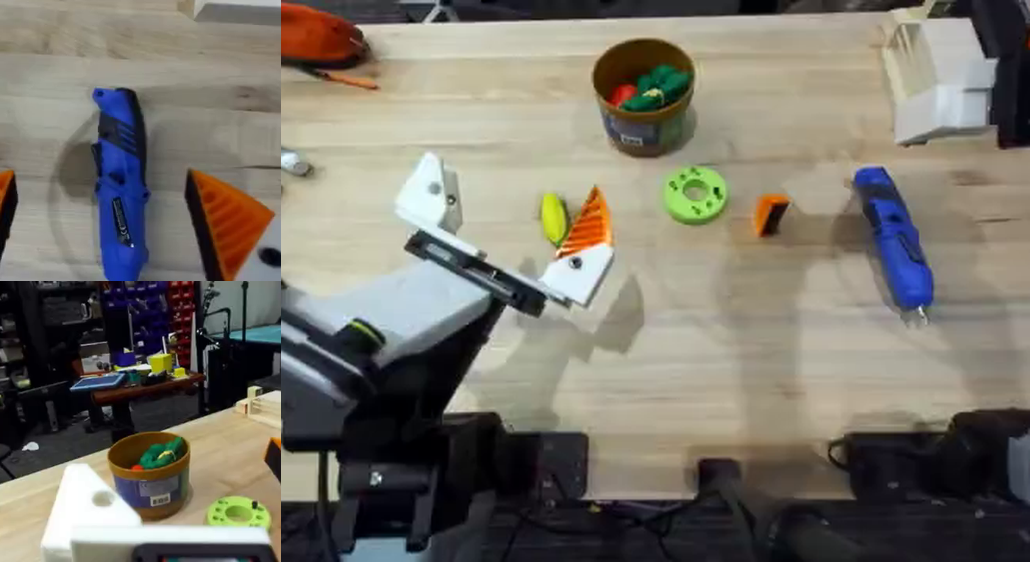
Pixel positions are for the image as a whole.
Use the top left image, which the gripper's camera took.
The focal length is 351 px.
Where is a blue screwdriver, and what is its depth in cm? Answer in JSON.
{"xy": [120, 195], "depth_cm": 34.1}
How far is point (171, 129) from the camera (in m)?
0.373
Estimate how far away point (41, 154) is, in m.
0.382
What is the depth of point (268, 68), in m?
0.363
